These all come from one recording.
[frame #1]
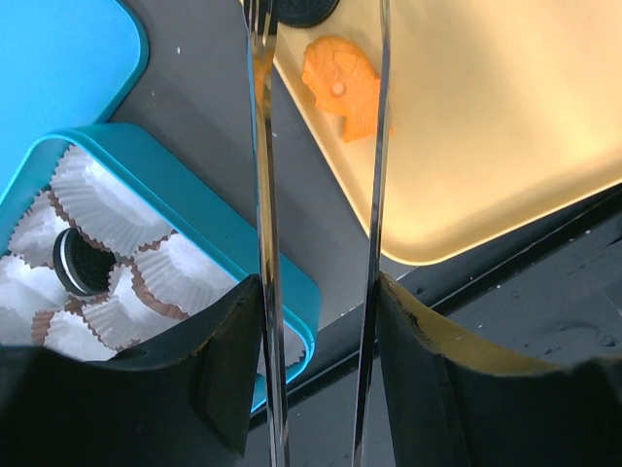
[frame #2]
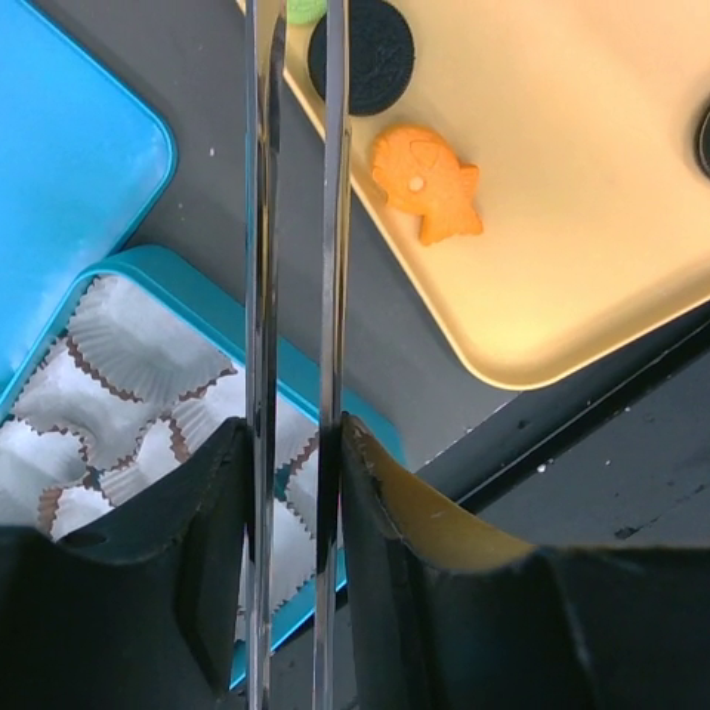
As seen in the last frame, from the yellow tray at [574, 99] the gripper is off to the left.
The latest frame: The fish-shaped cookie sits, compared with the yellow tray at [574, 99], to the left in the photo.
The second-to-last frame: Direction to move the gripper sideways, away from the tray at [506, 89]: left.
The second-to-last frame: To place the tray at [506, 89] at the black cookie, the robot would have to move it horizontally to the left in the image.
